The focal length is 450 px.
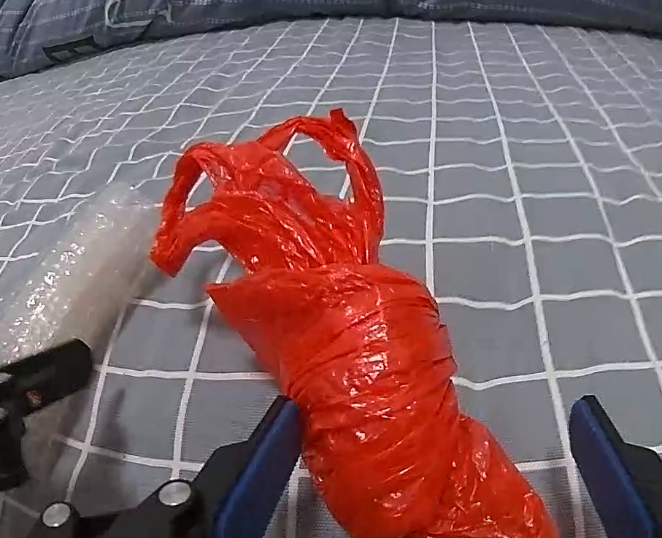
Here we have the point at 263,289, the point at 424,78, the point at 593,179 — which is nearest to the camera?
the point at 263,289

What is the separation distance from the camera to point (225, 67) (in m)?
0.48

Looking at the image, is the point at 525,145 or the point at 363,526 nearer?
the point at 363,526

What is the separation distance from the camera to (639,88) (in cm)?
35.7

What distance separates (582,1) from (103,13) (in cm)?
76.5

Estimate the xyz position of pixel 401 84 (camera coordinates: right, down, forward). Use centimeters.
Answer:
(5.8, -17.0, 38.6)

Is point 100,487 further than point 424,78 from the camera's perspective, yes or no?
No

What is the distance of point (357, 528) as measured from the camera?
10.5 centimetres

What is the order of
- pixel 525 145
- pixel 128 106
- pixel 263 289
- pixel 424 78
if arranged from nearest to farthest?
pixel 263 289
pixel 525 145
pixel 424 78
pixel 128 106

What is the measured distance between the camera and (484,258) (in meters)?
0.20

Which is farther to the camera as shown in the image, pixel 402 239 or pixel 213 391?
pixel 402 239

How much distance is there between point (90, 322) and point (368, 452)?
14.5 cm

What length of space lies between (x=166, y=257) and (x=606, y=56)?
0.54 metres

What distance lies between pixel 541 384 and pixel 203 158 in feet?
0.51

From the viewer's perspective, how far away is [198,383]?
0.576ft

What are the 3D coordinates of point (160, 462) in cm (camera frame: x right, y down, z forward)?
(-6.9, 7.1, 15.4)

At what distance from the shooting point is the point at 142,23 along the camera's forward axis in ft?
2.06

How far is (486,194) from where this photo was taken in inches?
9.45

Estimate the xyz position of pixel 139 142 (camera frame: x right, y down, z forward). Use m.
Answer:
(-0.175, -0.111, 0.366)

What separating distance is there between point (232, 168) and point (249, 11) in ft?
1.84

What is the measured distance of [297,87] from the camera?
1.313 ft

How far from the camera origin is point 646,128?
0.29 meters

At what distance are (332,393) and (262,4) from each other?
0.63 m
